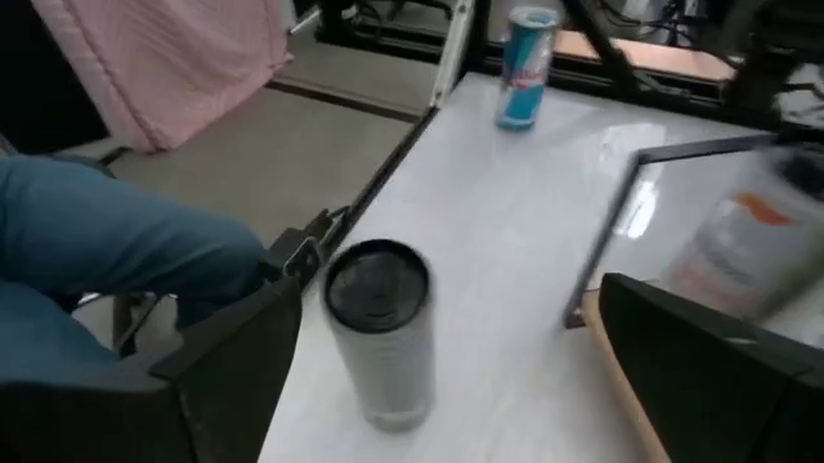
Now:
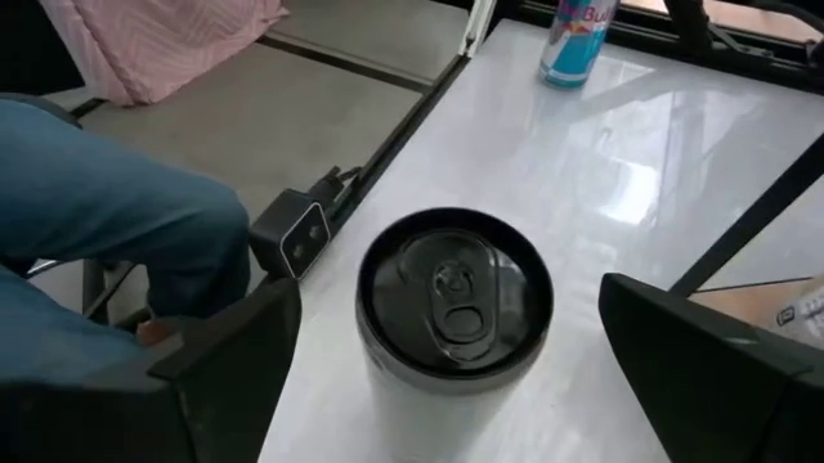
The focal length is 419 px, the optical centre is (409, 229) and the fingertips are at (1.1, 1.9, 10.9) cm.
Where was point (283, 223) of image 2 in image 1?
[286, 253]
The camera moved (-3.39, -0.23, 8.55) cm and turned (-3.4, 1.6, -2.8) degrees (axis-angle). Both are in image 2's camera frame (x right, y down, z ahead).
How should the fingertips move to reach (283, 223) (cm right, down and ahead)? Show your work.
Same point in image 1: (286, 253)
Lens distortion: small
Corrected for the turn = (286, 253) rotated by (3.4, -1.6, 2.8) degrees = (273, 222)
Parallax in x = 273 - 283 = -10 px
Pixels from centre = 273 - 409 = -136 px
Depth = (focal length * move right - pixels from centre * move ahead) / parallax = (419 * (-3.39) - (-136) * 8.55) / (-10) = (-1420.41 - (-1162.8)) / (-10) = -257.61 / (-10) = 25.8 cm
Right of the camera = (x - centre x) * depth / focal length = (283 - 409) * 25.8 / 419 = -7.8 cm
Down from the camera = (y - centre y) * depth / focal length = (223 - 229) * 25.8 / 419 = -0.4 cm
Offset = (right, down, depth) - fingertips = (-7.8, -0.4, 25.8) - (1.1, 1.9, 10.9) = (-8.9, -2.3, 14.9) cm
Would the fingertips close on that exact spot? no
